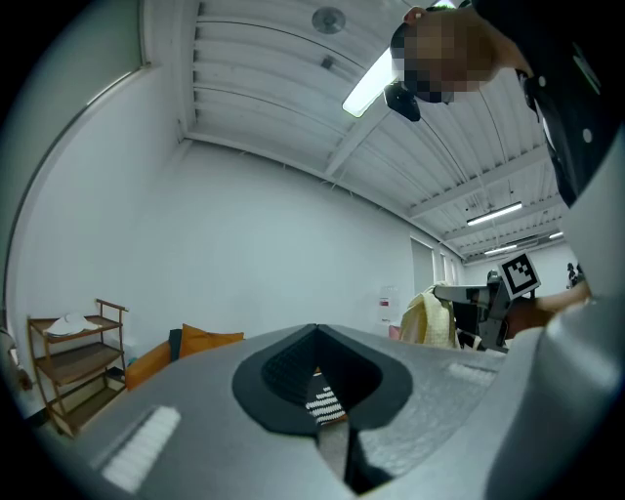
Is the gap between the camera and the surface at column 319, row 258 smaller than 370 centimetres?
yes

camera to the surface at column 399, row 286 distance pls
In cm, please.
221.6 centimetres

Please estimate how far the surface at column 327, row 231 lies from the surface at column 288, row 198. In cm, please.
62.5 centimetres

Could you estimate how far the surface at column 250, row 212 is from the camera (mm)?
1455 millimetres

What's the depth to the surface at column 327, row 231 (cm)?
181.8 centimetres

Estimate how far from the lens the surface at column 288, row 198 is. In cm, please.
168.7 centimetres

